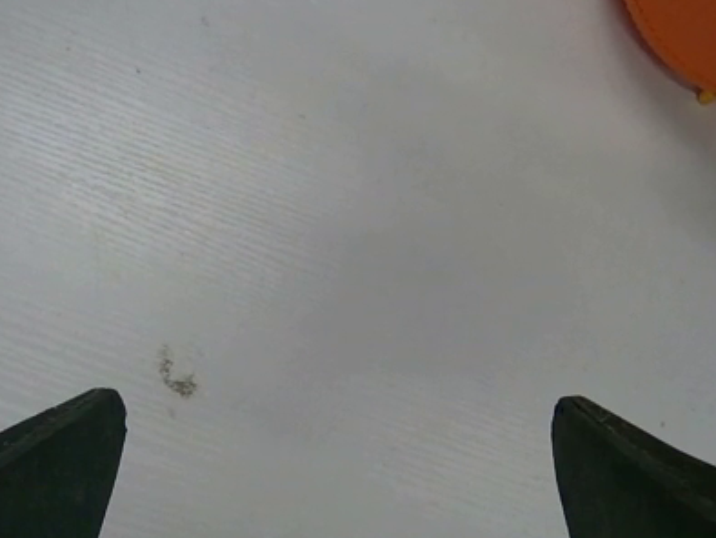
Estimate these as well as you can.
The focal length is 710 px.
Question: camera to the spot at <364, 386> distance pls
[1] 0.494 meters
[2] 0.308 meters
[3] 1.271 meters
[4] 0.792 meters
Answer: 2

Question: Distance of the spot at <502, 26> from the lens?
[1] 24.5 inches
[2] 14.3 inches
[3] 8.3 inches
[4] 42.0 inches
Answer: 2

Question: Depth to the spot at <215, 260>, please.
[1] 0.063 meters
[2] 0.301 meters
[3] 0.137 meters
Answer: 2

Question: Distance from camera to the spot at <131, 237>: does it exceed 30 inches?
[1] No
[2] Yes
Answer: 1

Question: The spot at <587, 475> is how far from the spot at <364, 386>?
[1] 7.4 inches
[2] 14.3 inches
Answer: 1

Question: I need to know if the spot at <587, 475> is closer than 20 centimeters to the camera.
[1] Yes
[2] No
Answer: 1

